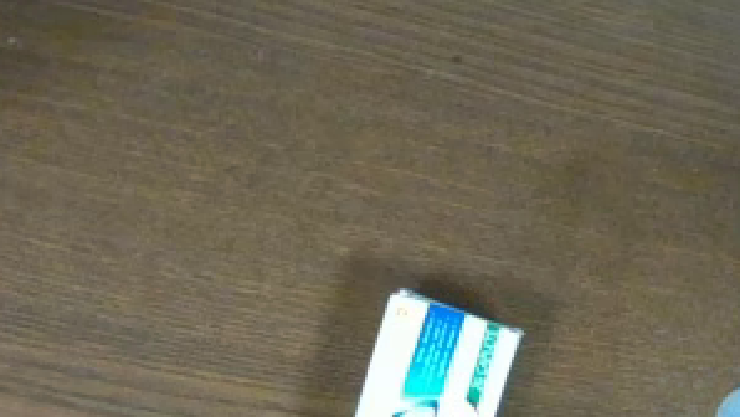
In this photo, does the point at (333, 323) lie less than 0.6 m from the point the shot was taken from? (Y/N)

Y

In this photo, does the point at (361, 105) lie less than 0.67 m from the point the shot was taken from? (Y/N)

Y

In this photo, does the point at (731, 381) lie less than 0.7 m from the point the shot was taken from? (Y/N)

Y

In this photo, does the point at (125, 316) lie less than 0.2 m from the point the shot was taken from? (Y/N)

N

In this photo, does the point at (222, 266) lie less than 0.2 m from the point the shot was taken from? (Y/N)

N

